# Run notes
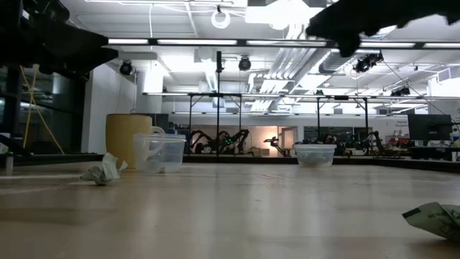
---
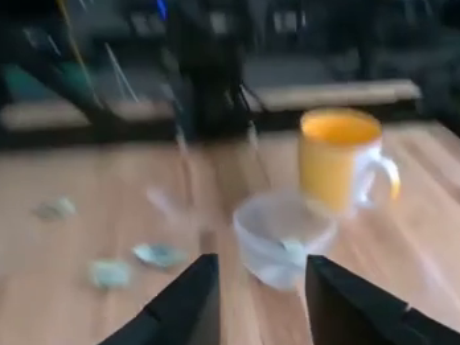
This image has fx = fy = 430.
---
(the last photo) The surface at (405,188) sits fifty-four centimetres from the camera.
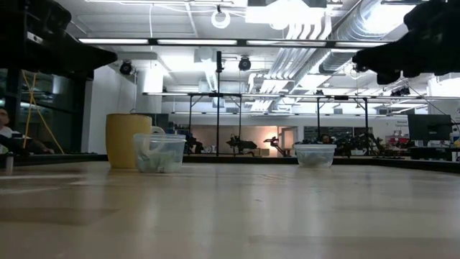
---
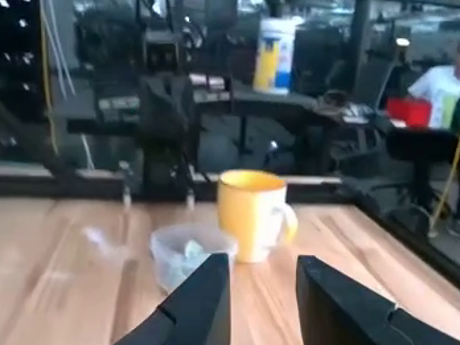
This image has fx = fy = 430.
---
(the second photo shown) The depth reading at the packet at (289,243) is thirty-eight centimetres.
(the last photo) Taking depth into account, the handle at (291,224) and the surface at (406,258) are twenty centimetres apart.
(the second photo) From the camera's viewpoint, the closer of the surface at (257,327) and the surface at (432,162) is the surface at (257,327).
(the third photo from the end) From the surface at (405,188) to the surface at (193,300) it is fifty-one centimetres.
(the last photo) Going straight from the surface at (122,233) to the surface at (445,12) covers four hundred three centimetres.
